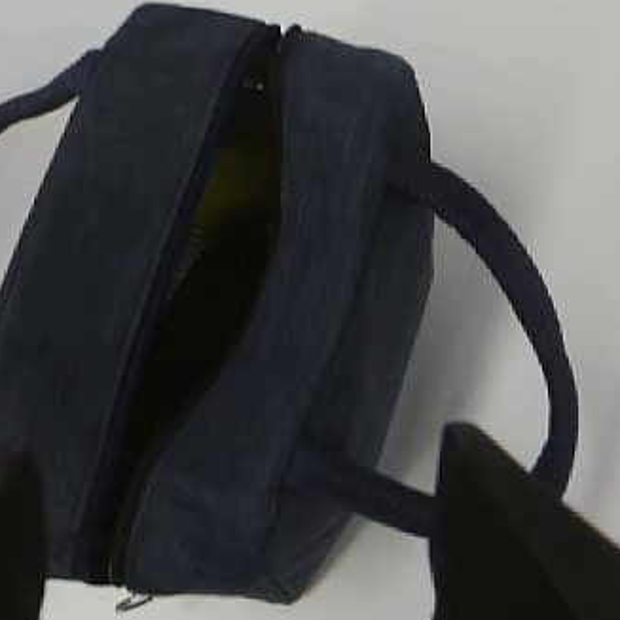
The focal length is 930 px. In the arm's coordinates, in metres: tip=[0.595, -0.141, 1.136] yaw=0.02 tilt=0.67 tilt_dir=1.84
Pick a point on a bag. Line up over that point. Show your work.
Bag: at (241, 382)
Where the gripper would land: (334, 496)
Error right in the image ≈ -0.027 m
Error up in the image ≈ 0.036 m
Image right, in the arm's axes = (cos(yaw), sin(yaw)) = (cos(0.02), sin(0.02)) = (1.000, 0.020)
Image up, in the arm's axes = (-sin(yaw), cos(yaw)) = (-0.020, 1.000)
Move = error right × image right + error up × image up = -0.027 × (1.000, 0.020) + 0.036 × (-0.020, 1.000) = (-0.028, 0.035) m
Target = tip + move = (0.595, -0.141) + (-0.028, 0.035) = (0.567, -0.106) m
Distance to move = √((-0.028)² + 0.035²) = 0.045 m
Lined up to begin with (within 0.02 m)? 0.045 ≥ 0.02, so no
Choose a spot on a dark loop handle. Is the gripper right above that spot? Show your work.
Dark loop handle: at (368, 492)
Where the gripper would land: (334, 496)
Error right in the image ≈ 0.011 m
Error up in the image ≈ 0.001 m
Image right, in the arm's axes = (cos(yaw), sin(yaw)) = (cos(0.02), sin(0.02)) = (1.000, 0.020)
Image up, in the arm's axes = (-sin(yaw), cos(yaw)) = (-0.020, 1.000)
Move = error right × image right + error up × image up = 0.011 × (1.000, 0.020) + 0.001 × (-0.020, 1.000) = (0.011, 0.001) m
Target = tip + move = (0.595, -0.141) + (0.011, 0.001) = (0.606, -0.140) m
Distance to move = √(0.011² + 0.001²) = 0.011 m
Lined up (within 0.02 m)? 0.011 < 0.02, so yes
